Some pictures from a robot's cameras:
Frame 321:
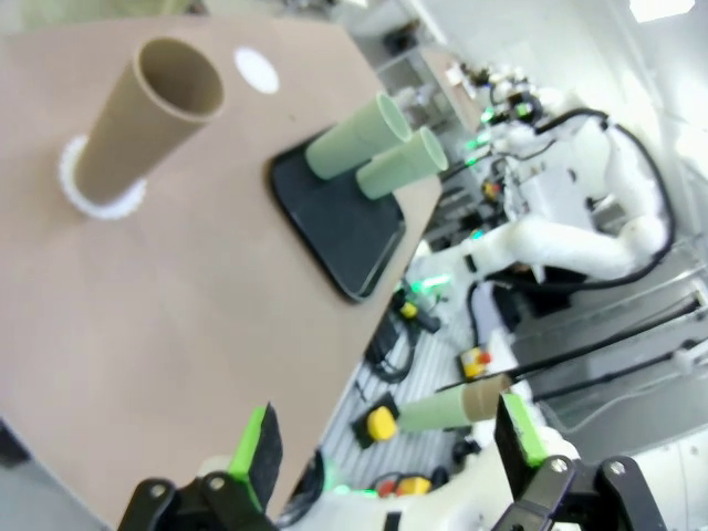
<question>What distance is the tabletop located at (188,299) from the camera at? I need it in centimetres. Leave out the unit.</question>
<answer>38.9</answer>
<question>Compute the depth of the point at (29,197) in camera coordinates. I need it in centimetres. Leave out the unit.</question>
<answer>27.3</answer>
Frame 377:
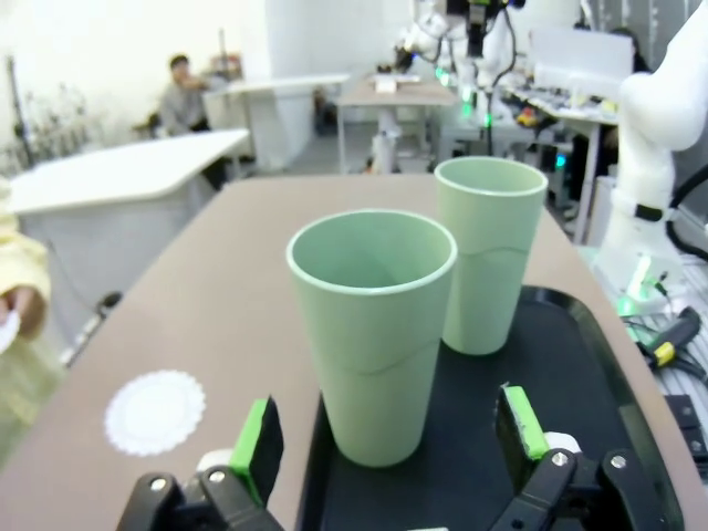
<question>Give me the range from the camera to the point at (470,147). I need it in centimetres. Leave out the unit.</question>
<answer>194.6</answer>
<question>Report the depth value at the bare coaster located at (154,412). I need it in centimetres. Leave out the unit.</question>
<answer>31.3</answer>
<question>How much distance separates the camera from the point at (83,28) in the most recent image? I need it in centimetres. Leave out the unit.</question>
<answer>368.0</answer>
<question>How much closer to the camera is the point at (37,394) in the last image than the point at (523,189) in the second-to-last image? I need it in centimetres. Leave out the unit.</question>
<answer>206.1</answer>
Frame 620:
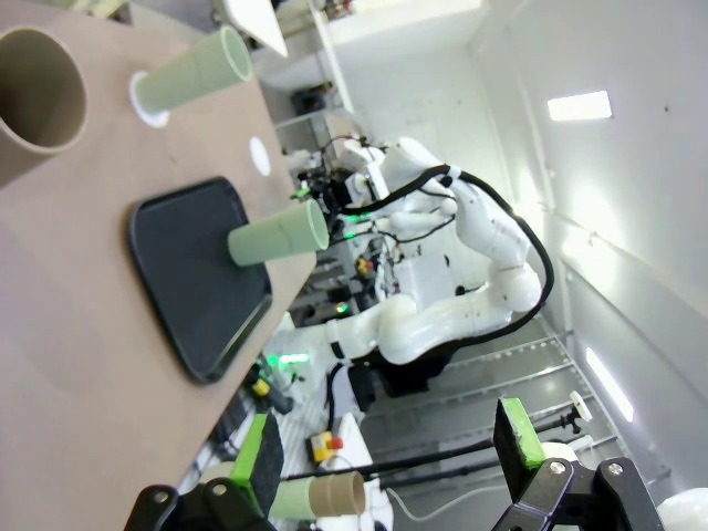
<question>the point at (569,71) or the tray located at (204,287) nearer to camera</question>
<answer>tray located at (204,287)</answer>
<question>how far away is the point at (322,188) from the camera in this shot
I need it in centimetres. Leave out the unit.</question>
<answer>81.1</answer>
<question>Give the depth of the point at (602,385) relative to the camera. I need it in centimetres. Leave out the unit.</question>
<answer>335.7</answer>
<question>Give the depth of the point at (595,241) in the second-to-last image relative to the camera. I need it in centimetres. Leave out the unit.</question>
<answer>196.2</answer>
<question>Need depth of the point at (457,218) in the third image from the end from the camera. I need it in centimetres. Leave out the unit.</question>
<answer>279.6</answer>
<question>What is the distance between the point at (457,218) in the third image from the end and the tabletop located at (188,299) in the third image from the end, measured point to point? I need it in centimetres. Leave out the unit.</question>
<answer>260.6</answer>
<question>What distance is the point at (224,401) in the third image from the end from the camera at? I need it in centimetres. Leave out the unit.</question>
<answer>38.0</answer>
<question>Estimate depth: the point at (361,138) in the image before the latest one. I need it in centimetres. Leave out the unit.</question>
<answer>421.2</answer>
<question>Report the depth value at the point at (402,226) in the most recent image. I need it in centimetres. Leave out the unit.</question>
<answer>248.7</answer>
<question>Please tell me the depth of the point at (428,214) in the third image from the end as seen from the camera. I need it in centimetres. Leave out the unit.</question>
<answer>102.0</answer>
